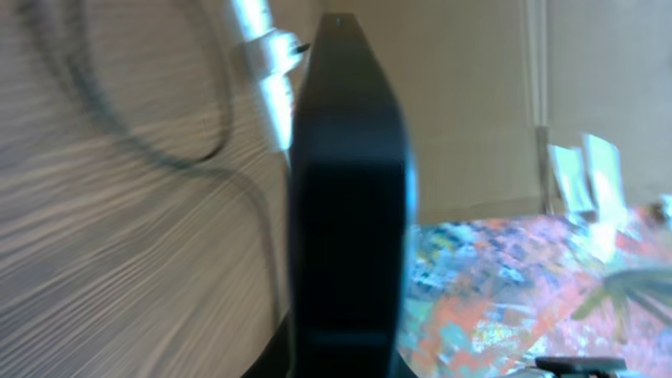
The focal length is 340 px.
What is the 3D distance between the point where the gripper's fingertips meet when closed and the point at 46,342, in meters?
0.208

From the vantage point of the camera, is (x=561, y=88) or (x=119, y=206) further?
(x=561, y=88)

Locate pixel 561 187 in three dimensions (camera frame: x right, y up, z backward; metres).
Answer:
(0.527, 0.005, -0.797)

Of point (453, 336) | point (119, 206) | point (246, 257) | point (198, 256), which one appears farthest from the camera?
point (453, 336)

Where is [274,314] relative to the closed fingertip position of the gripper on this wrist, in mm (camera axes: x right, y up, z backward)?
(-79, -126, -340)

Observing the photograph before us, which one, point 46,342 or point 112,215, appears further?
point 112,215

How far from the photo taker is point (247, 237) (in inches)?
15.84

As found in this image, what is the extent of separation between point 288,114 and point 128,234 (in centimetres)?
28.2

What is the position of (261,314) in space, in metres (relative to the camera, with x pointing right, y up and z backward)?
(-0.091, -0.151, -0.411)

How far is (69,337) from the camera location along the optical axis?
8.34 inches

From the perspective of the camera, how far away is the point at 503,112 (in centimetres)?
76.6

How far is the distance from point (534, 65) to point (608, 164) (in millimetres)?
281

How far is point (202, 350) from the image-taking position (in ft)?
1.028

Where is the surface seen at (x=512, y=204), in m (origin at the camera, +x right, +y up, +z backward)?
(0.436, -0.036, -0.844)

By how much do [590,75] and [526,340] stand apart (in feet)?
2.440

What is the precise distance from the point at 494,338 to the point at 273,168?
91.4cm

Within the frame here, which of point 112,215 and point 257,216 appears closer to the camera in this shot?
point 112,215

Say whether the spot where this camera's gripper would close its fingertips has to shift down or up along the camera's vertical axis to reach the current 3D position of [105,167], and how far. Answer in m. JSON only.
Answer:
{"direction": "up", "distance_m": 0.050}

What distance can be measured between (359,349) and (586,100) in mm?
872

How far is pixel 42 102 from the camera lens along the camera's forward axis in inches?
8.41

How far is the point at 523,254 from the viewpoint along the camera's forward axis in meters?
0.895

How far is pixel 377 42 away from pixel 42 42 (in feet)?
2.192

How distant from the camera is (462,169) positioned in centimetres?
84.0

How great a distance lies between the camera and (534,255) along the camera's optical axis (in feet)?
2.912

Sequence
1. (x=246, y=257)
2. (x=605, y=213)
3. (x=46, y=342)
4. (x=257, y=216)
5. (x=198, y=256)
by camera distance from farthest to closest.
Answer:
(x=605, y=213)
(x=257, y=216)
(x=246, y=257)
(x=198, y=256)
(x=46, y=342)

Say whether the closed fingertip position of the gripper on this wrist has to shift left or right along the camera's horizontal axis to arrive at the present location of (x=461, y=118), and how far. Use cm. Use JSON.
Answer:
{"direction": "right", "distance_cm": 29.0}

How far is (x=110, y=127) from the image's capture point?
0.255 metres
